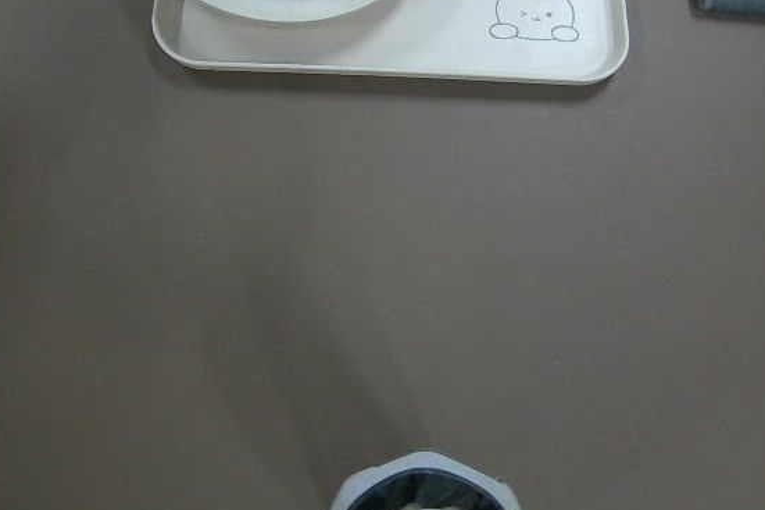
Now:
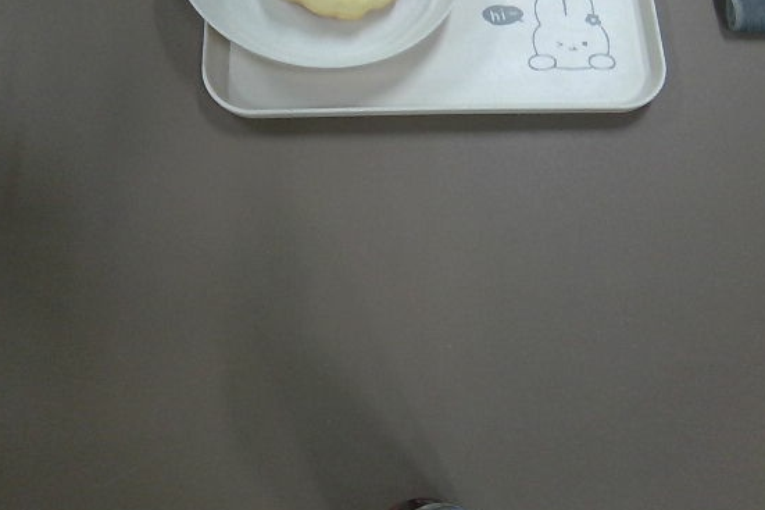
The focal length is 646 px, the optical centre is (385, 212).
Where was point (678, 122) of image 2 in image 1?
[638, 99]
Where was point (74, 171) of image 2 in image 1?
[15, 115]
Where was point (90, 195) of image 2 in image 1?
[30, 140]
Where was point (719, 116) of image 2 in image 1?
[682, 94]
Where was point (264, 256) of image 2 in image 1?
[203, 211]
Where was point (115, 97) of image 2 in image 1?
[63, 43]
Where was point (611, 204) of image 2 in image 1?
[564, 178]
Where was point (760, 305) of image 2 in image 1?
[708, 287]
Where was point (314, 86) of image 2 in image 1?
[268, 42]
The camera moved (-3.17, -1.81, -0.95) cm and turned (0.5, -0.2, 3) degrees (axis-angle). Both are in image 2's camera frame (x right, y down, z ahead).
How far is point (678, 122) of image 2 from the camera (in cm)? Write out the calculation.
In image 1: (638, 99)
Lens distortion: small
Without the rotation = (638, 99) rotated by (-0.5, 0.2, -3) degrees = (634, 92)
Disparity in x = 634 - 678 = -44 px
Pixels from centre = 634 - 385 = 249 px
Depth = (focal length · move right - pixels from centre · move ahead) / disparity = (646 · (-3.17) - 249 · (-0.95)) / (-44) = (-2047.82 - (-236.55)) / (-44) = -1811.27 / (-44) = 41.2 cm
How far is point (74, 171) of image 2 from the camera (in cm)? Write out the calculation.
In image 1: (15, 115)
Lens distortion: small
Without the rotation = (15, 115) rotated by (-0.5, 0.2, -3) degrees = (14, 140)
Disparity in x = 14 - 74 = -60 px
Pixels from centre = 14 - 385 = -371 px
Depth = (focal length · move right - pixels from centre · move ahead) / disparity = (646 · (-3.17) - (-371) · (-0.95)) / (-60) = (-2047.82 - 352.45) / (-60) = -2400.27 / (-60) = 40.0 cm
